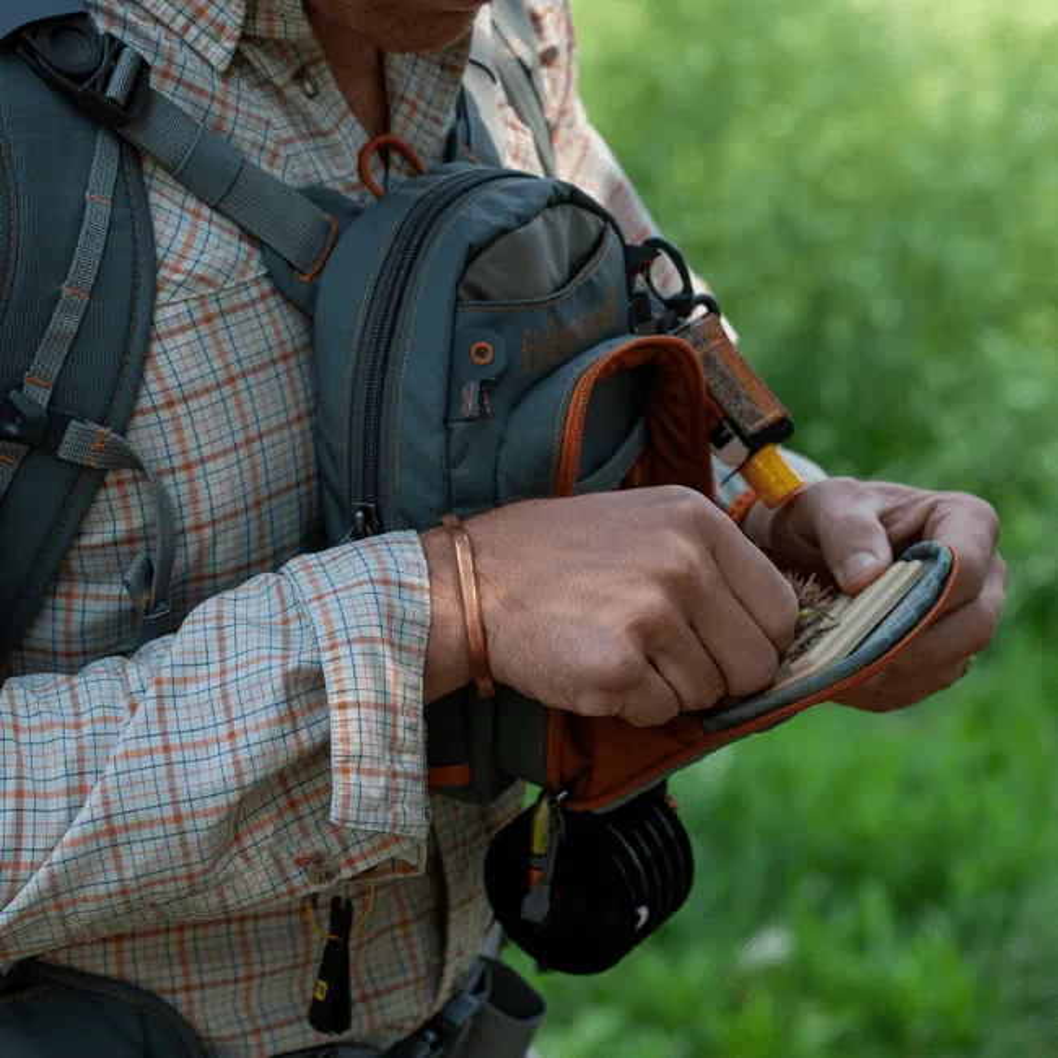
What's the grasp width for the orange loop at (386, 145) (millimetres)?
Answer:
Roughly 21 millimetres
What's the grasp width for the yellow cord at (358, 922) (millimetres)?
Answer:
Roughly 24 millimetres
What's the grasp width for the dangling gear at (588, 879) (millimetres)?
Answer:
Roughly 69 millimetres
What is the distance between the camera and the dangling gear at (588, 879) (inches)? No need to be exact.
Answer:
Roughly 35 inches
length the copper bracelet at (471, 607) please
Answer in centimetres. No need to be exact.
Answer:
Roughly 6 centimetres
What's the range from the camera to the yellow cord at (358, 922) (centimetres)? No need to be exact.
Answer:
Roughly 88 centimetres
